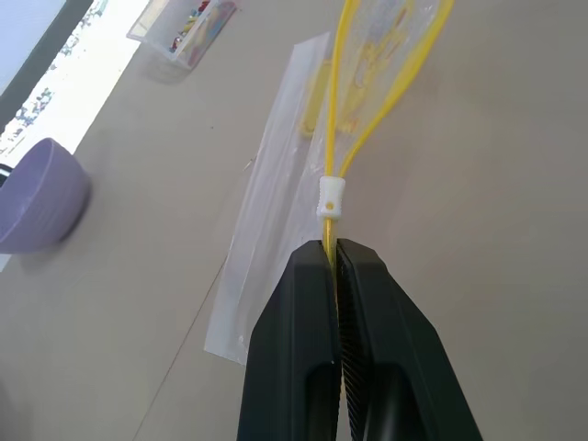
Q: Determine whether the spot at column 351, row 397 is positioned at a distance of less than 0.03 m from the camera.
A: No
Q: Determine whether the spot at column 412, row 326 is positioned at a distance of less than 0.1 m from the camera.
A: Yes
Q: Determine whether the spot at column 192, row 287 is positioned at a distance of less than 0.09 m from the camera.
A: No
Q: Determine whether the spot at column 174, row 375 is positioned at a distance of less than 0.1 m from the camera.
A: No
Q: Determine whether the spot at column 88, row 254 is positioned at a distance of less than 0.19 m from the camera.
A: No
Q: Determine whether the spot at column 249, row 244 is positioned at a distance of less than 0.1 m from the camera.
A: No
